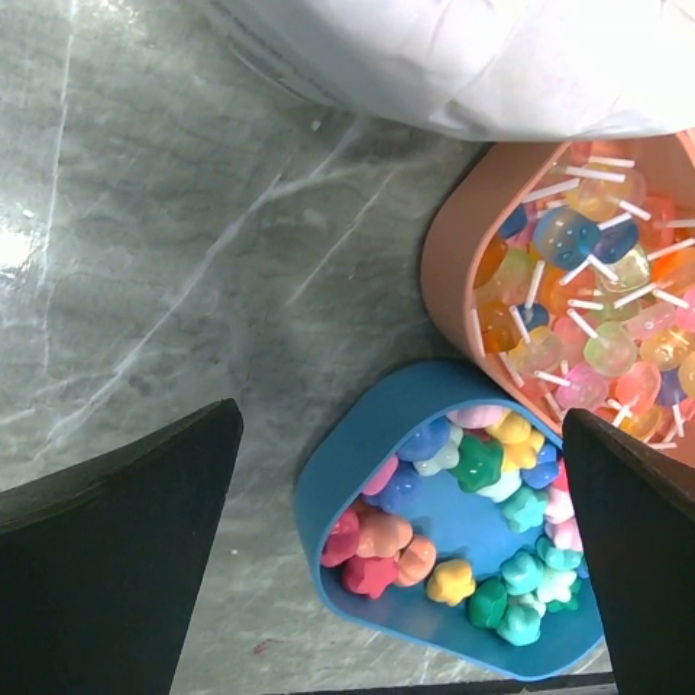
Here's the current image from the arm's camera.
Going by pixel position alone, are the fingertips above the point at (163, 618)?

yes

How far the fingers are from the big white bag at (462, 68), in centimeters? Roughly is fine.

9 cm

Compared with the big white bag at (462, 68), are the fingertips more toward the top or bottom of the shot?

bottom

